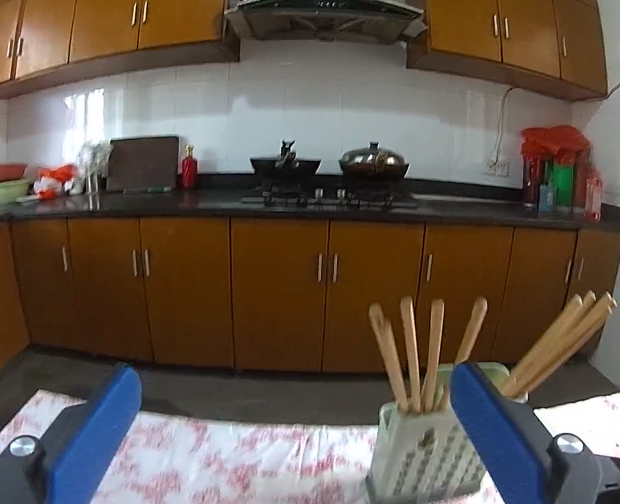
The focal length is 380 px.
- So how much further back is the stove at (x=330, y=196) than the pale perforated utensil holder at (x=428, y=451), then?
a. 8.9 feet b. 6.1 feet c. 13.0 feet d. 4.2 feet
- d. 4.2 feet
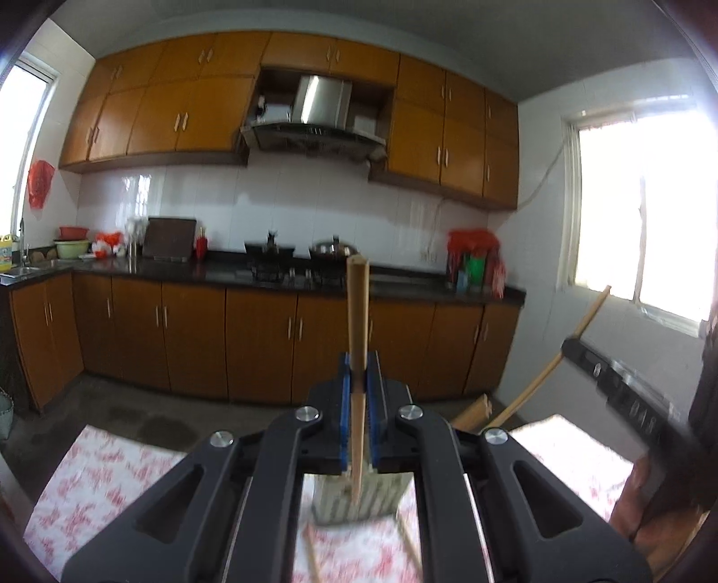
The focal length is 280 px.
- So how much further back is the surface at (x=546, y=244) than the pale slotted utensil holder at (x=382, y=498), then?
a. 4.0 feet b. 19.4 feet c. 11.5 feet d. 6.8 feet
- a. 4.0 feet
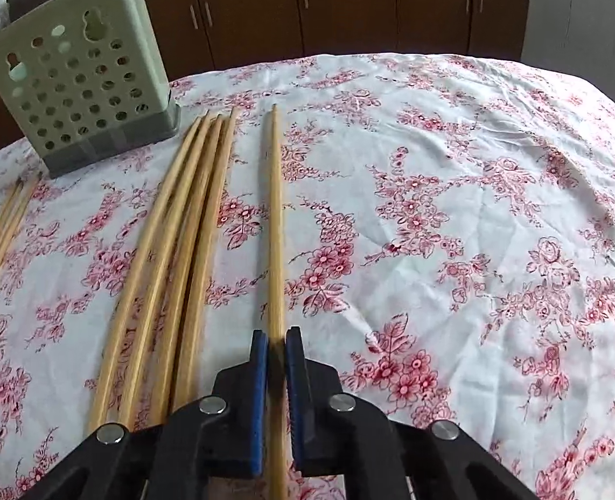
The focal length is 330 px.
- So how much further back is the surface at (x=298, y=47) than the single chopstick at (x=274, y=229), then?
a. 5.2 feet b. 12.9 feet c. 8.2 feet d. 3.3 feet
- d. 3.3 feet
